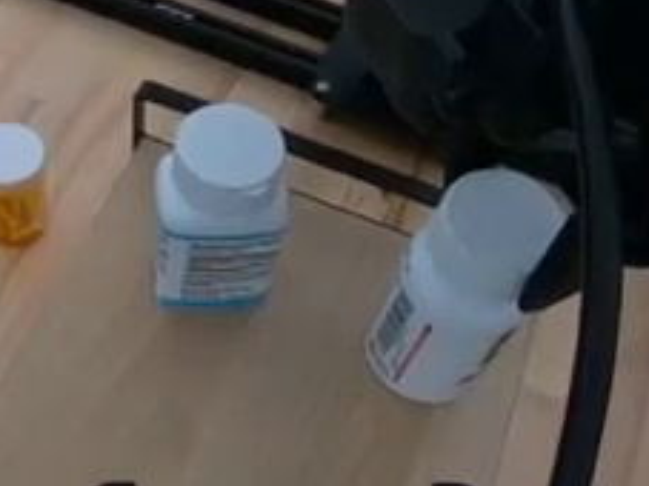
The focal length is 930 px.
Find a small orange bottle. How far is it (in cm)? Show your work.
Location: (4, 147)
Endpoints: (3, 123), (11, 246)
Span in pixels = sqrt((11 - 3)^2 + (246 - 123)^2) = 123 px
Real span ≈ 7.3 cm
Depth = focal length * real span / span in pixels = 930 * 7.3 / 123 = 55.2 cm
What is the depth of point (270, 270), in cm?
37.6
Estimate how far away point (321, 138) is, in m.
0.642
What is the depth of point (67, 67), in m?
0.651
